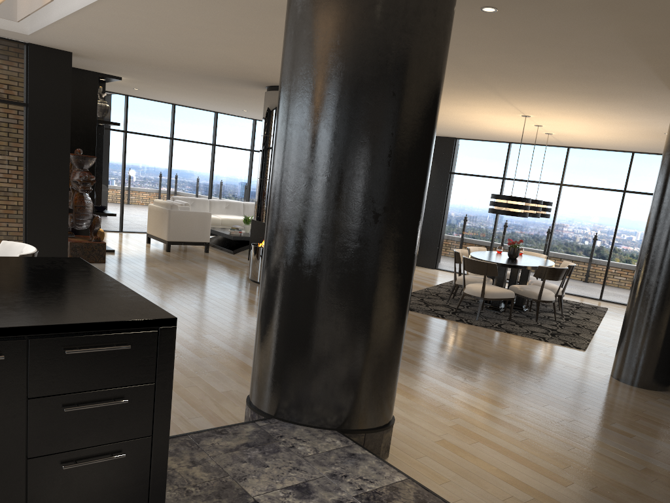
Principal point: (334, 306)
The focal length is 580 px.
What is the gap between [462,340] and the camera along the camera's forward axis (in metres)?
6.57

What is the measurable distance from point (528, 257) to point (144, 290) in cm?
586

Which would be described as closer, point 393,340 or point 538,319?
point 393,340

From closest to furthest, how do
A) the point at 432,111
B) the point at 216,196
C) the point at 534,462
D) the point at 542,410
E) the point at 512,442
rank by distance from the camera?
the point at 432,111 < the point at 534,462 < the point at 512,442 < the point at 542,410 < the point at 216,196

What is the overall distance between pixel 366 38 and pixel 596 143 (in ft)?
27.3

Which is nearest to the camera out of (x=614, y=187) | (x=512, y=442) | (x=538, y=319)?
(x=512, y=442)

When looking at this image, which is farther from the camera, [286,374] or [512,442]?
[512,442]

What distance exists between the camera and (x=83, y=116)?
28.6ft

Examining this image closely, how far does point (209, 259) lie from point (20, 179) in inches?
134

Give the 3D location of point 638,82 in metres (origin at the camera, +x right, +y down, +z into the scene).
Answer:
(2.64, -1.95, 5.02)

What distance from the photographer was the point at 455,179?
472 inches

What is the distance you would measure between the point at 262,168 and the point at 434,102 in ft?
17.7

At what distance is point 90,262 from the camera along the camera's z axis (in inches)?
329

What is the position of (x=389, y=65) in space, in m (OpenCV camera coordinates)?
(0.27, -1.20, 2.87)

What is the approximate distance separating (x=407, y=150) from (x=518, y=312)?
6.13 m

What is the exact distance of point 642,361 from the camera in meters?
5.57

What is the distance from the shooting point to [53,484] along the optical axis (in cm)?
188

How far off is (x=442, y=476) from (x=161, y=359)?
6.57 ft

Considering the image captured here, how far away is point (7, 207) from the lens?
284 inches

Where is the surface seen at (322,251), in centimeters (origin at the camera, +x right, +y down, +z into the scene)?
(-7, -29, 308)

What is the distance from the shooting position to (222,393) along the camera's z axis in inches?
165

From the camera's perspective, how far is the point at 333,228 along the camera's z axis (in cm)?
305

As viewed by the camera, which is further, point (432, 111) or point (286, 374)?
point (286, 374)
